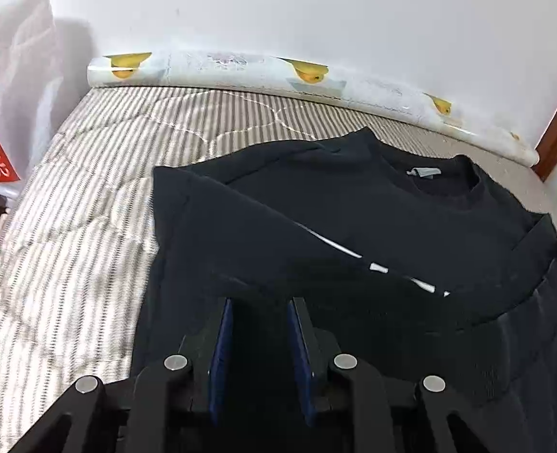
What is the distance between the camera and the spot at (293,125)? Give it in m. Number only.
0.332
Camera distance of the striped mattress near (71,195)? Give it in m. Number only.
0.201
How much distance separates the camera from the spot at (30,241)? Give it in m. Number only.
0.163
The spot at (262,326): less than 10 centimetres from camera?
no
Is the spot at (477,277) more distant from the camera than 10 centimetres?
yes
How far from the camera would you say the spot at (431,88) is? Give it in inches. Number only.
17.2
